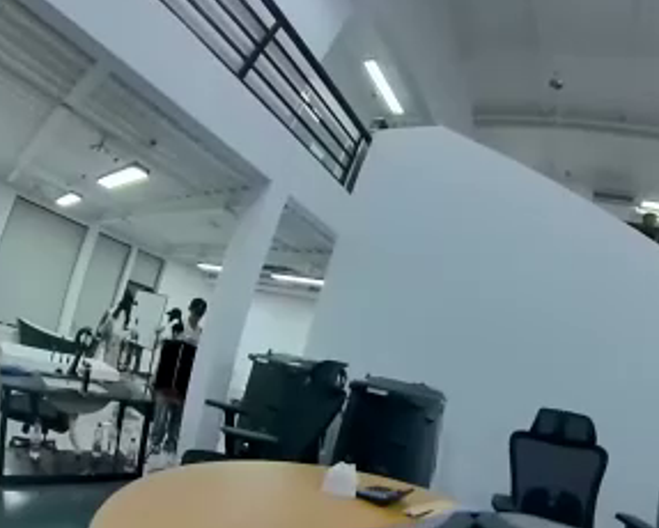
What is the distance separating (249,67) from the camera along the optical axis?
269.7cm

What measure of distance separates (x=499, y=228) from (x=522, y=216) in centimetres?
21.1

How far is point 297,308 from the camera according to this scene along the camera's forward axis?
20.087 feet

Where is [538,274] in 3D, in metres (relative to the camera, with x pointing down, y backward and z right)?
(0.024, -2.238, 1.497)

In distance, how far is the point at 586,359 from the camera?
1825 millimetres

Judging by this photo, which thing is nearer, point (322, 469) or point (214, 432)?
point (322, 469)

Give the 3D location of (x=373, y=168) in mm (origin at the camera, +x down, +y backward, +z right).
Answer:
(-956, -3561, 397)

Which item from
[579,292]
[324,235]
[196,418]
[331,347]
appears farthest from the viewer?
[324,235]

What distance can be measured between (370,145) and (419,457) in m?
3.082

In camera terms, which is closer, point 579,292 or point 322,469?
point 322,469

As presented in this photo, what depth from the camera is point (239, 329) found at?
108.55 inches

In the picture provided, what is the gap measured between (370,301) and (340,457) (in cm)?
138.7

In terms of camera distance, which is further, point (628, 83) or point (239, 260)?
point (628, 83)

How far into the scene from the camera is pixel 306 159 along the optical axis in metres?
3.105

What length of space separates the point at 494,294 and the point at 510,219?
666mm

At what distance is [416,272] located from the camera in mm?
2798

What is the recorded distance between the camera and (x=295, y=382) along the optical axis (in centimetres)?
218.0

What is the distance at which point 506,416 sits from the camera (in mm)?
1976

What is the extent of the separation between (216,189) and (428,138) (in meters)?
2.185

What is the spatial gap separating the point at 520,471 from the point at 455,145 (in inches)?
112.20

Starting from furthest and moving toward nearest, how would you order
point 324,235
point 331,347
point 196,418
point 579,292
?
point 324,235 → point 331,347 → point 196,418 → point 579,292

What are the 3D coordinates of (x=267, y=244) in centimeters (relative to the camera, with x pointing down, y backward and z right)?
(-15.4, -291.1, -48.1)

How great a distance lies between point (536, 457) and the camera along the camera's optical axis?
1.195 metres
